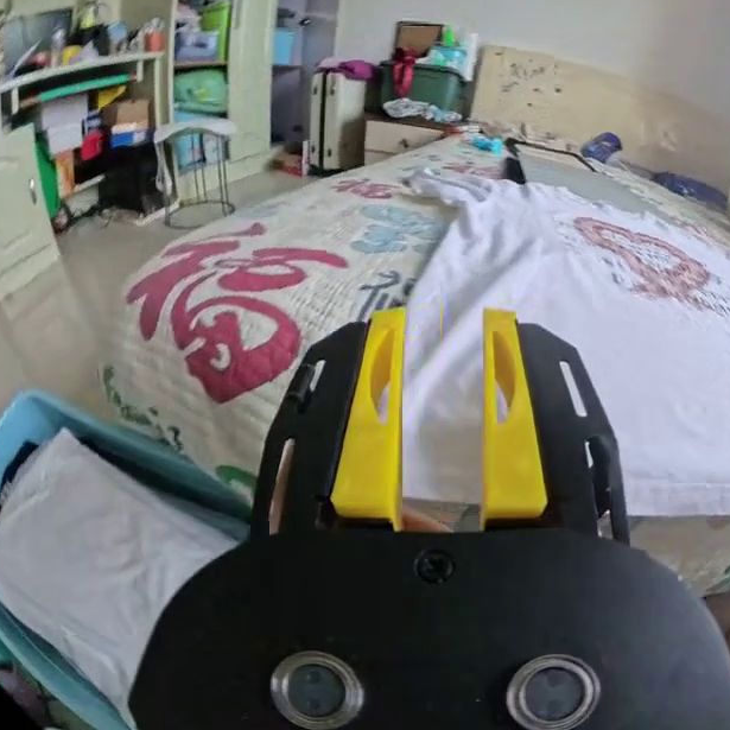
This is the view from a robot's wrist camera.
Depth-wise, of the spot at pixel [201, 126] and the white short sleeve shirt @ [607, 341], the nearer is the white short sleeve shirt @ [607, 341].
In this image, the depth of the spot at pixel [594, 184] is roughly one hundred thirteen centimetres.
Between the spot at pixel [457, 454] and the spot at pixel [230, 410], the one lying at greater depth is the spot at pixel [230, 410].
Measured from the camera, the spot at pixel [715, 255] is fifty-six centimetres away.
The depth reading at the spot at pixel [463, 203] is sixty-four centimetres.
